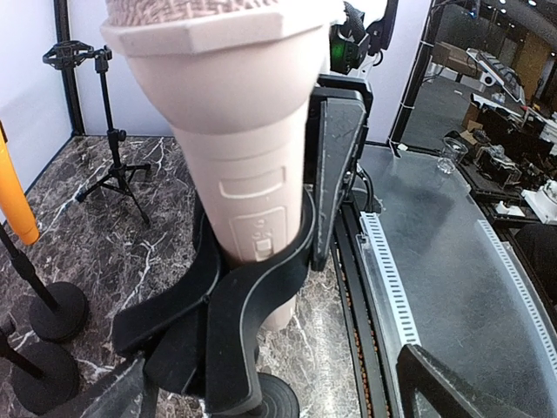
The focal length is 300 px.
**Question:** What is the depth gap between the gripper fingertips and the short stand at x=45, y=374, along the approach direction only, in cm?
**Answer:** 10.5 cm

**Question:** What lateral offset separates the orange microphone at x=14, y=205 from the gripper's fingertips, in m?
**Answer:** 0.265 m left

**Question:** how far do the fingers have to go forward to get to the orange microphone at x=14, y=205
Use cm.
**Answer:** 14.5 cm

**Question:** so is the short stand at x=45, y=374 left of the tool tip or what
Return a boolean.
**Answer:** true

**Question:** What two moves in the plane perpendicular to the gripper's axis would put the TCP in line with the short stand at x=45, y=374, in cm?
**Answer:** 31.4 cm left; 23.6 cm down

